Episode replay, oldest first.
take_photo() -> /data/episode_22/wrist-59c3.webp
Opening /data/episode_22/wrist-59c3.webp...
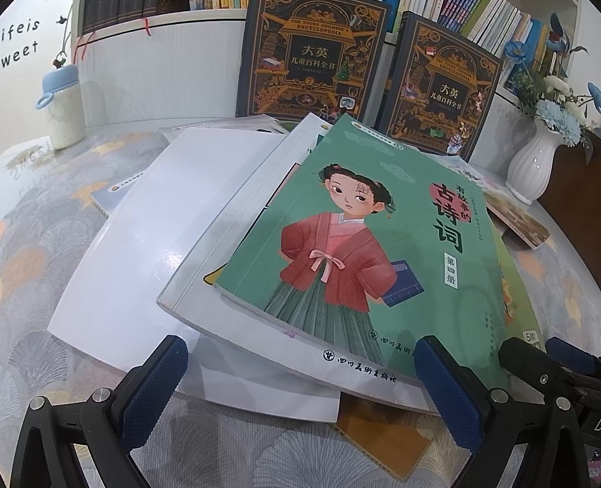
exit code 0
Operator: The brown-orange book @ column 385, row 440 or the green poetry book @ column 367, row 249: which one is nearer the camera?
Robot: The brown-orange book
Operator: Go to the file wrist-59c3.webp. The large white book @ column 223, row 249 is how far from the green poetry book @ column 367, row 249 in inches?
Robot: About 3.0 inches
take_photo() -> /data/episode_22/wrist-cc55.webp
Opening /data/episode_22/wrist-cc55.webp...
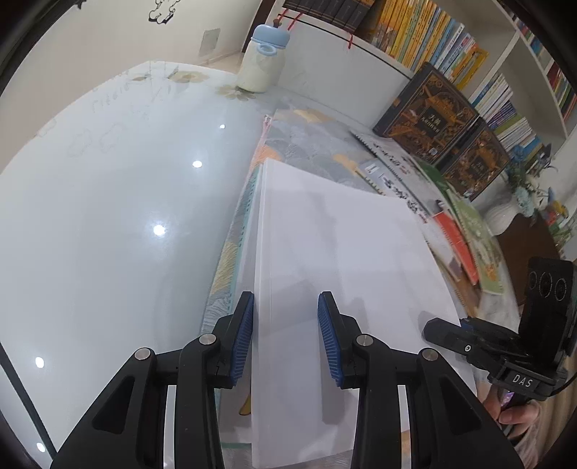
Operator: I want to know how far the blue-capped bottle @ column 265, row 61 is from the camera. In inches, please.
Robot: About 11.3 inches
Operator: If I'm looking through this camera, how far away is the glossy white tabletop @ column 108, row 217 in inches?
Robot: About 5.3 inches
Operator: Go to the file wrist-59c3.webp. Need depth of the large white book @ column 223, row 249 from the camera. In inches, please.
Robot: About 5.0 inches
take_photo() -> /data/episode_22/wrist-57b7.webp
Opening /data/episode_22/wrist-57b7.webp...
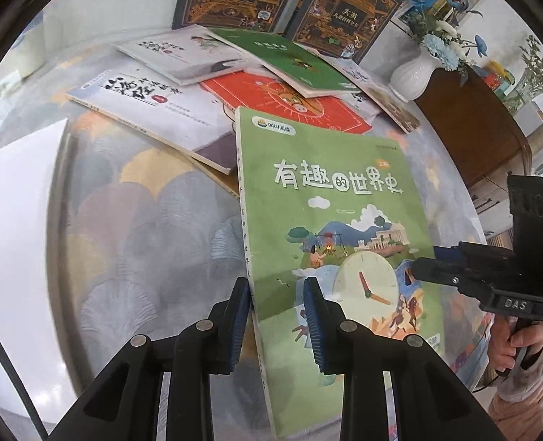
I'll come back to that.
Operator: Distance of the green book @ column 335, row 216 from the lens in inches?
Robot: About 5.9 inches
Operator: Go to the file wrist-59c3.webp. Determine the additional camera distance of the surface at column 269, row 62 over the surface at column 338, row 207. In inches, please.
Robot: About 6.5 inches
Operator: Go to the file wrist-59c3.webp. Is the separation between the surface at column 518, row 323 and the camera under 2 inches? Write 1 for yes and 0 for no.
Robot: 0
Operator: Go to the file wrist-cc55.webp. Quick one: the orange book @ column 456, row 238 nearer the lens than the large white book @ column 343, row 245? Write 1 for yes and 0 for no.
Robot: 0
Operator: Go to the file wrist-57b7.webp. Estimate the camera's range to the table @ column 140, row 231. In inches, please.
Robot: About 4.9 inches
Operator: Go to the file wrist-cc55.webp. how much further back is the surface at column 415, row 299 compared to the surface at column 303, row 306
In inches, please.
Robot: About 0.9 inches
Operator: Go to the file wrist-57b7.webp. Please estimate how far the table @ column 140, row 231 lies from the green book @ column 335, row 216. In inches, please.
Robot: About 5.1 inches
